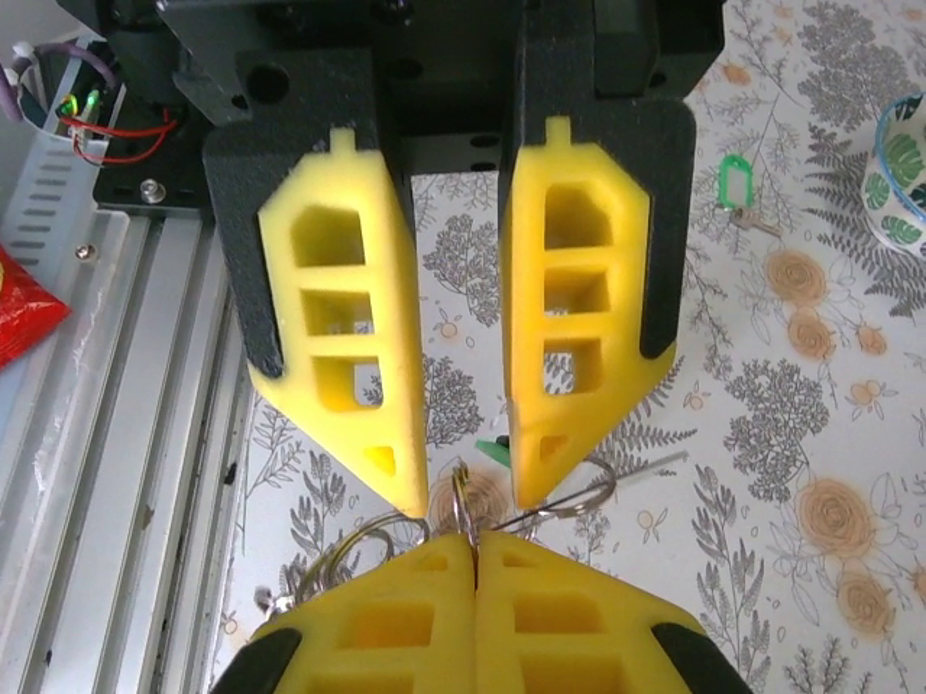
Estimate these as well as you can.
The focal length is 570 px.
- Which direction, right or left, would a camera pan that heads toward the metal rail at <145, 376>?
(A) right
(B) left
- B
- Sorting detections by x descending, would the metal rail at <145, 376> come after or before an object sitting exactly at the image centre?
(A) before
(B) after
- B
